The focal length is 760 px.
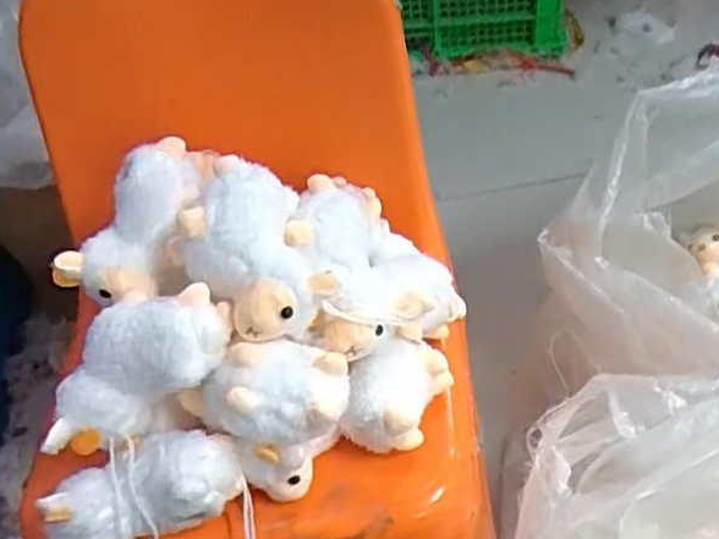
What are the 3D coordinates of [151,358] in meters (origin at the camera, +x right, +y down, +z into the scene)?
(-0.122, 0.052, 0.453)

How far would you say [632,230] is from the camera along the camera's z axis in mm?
768

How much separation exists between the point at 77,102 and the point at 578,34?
3.067 feet

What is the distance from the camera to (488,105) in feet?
4.27

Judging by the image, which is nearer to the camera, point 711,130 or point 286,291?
point 286,291

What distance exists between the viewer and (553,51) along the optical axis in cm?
141.2

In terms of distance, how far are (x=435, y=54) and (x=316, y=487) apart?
1.08 m

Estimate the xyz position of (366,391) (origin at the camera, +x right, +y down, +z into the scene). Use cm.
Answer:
(0.5, 8.1, 50.3)

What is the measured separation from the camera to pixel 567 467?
567 millimetres

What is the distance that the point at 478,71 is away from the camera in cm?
141.9

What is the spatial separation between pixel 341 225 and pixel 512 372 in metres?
0.51

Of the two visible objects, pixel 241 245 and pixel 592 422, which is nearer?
pixel 241 245

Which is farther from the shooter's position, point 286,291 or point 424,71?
point 424,71

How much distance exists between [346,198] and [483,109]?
0.83 meters

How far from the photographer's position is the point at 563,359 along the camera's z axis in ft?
2.66

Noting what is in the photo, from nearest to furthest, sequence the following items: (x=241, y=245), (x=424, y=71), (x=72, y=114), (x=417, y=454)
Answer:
(x=241, y=245), (x=417, y=454), (x=72, y=114), (x=424, y=71)

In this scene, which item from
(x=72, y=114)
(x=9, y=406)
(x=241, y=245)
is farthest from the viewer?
(x=9, y=406)

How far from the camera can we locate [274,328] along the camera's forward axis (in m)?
0.47

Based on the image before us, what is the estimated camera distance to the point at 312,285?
0.48 metres

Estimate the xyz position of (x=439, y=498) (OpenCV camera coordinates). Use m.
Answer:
(0.054, 0.155, 0.515)

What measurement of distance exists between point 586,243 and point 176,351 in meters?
0.46

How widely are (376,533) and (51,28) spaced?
55.3 cm

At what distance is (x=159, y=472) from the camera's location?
465mm
